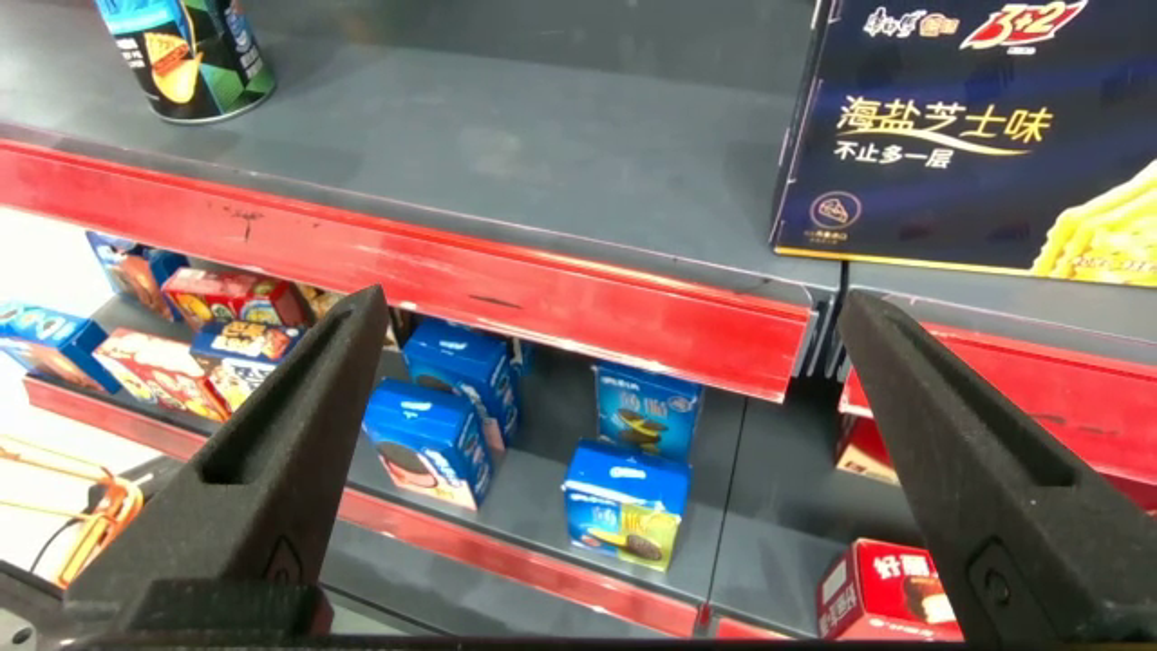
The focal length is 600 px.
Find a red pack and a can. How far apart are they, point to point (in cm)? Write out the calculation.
Red pack: pixel (214, 297), depth ~ 58.6 cm
Can: pixel (187, 44), depth ~ 29.3 cm
Offset in the image plane ~ 20.1 cm
Depth offset = 58.6 - 29.3 = 29.3 cm
Total distance = sqrt(offset in the image plane**2 + depth offset**2) = sqrt(20.1**2 + 29.3**2) = 35.5 cm
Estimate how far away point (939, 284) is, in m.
0.217
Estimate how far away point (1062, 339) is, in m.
0.202
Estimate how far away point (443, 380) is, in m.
0.536
